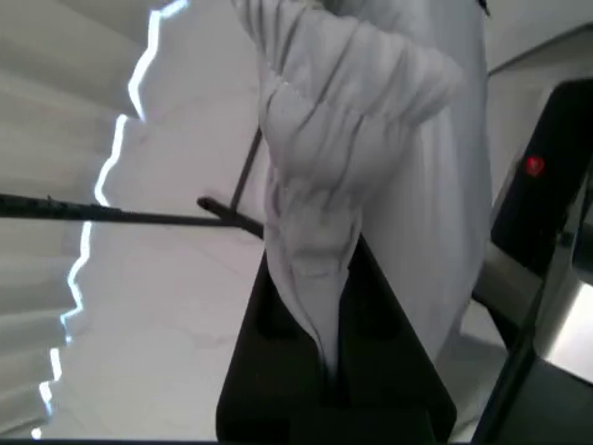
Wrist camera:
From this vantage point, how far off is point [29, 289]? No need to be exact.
1.4 metres
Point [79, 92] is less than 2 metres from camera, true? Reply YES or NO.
YES
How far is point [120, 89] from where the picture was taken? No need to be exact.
1.4 metres
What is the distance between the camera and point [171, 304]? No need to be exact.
1.3 metres
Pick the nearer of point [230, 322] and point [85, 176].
Point [230, 322]
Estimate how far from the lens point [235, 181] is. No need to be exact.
1.2 metres
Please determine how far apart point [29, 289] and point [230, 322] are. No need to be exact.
0.8 metres
